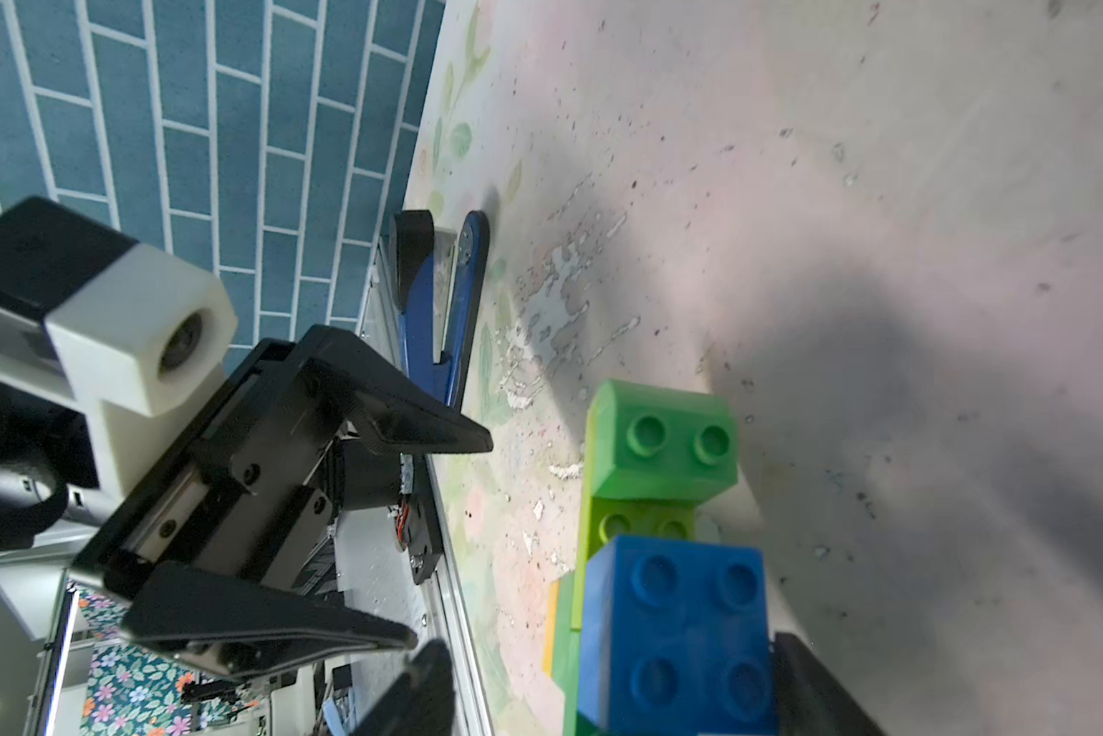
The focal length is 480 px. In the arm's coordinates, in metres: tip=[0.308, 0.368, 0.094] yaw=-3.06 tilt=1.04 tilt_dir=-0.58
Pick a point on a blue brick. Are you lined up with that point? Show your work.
Blue brick: at (679, 627)
Spot straight below the gripper: (826, 581)
Gap right in the image ≈ 0.017 m (as if seen from straight overhead; perspective puts the point's pixel left of the landing spot)
Gap up in the image ≈ 0.010 m (as if seen from straight overhead; perspective puts the point's pixel below the landing spot)
Image right, in the arm's axes = (cos(yaw), sin(yaw)) = (cos(-3.06), sin(-3.06)) = (-0.997, -0.082)
Image up, in the arm's axes = (-sin(yaw), cos(yaw)) = (0.082, -0.997)
Move = gap right × image right + gap up × image up = 0.017 × (-0.997, -0.082) + 0.010 × (0.082, -0.997) = (-0.016, -0.011) m
New position = tip + move = (0.308, 0.368) + (-0.016, -0.011) = (0.292, 0.357) m
Distance to move = √((-0.016)² + (-0.011)²) = 0.019 m
Lined up (within 0.02 m)? 0.019 < 0.02, so yes
